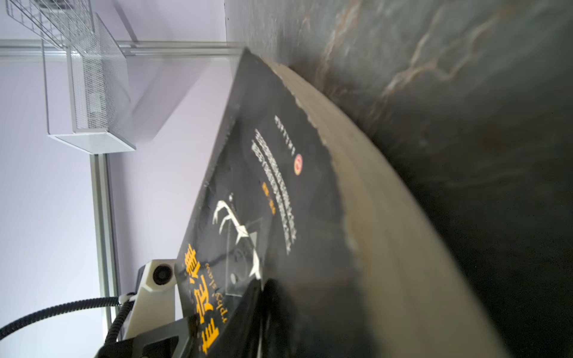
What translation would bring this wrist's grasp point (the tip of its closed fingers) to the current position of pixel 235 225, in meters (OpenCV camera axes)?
(-0.032, -0.020, 0.028)

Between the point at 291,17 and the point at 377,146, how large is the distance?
88 millimetres

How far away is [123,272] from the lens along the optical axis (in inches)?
20.62

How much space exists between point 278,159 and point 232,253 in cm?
7.3

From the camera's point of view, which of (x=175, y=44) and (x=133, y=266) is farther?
(x=175, y=44)

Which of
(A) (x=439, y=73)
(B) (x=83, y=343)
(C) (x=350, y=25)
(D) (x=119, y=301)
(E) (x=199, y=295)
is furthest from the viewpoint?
(B) (x=83, y=343)

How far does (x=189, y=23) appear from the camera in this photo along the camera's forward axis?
559 mm

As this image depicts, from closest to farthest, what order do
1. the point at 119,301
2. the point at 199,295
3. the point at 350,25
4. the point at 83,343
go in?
the point at 350,25 → the point at 199,295 → the point at 119,301 → the point at 83,343

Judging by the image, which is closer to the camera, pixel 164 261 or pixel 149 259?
pixel 164 261

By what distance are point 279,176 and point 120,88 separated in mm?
622

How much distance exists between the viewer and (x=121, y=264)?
52.7 cm

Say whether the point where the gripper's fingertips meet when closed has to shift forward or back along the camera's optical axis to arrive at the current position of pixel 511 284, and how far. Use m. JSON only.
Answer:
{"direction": "back", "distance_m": 0.059}

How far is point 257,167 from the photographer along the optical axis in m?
0.098

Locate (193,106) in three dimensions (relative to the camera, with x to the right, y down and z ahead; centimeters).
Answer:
(-30.1, -19.3, 62.7)

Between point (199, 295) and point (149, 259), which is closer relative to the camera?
point (199, 295)

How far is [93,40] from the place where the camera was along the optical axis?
1.403 feet

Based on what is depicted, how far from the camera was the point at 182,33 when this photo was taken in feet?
1.925

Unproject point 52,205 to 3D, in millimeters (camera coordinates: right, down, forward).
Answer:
(-609, 81, 514)

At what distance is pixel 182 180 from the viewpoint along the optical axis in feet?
1.923

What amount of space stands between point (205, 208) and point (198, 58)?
65.8 cm

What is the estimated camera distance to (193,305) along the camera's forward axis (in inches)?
6.58

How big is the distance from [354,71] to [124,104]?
0.636 metres

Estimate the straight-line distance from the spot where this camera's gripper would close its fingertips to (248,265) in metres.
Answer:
0.025

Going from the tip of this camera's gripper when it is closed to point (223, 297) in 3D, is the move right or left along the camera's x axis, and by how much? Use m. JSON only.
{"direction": "left", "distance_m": 0.041}

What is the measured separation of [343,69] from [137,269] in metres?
0.680

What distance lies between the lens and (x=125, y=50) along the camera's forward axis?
1.912 feet

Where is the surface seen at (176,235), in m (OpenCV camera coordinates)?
(-0.314, 0.165, 0.557)
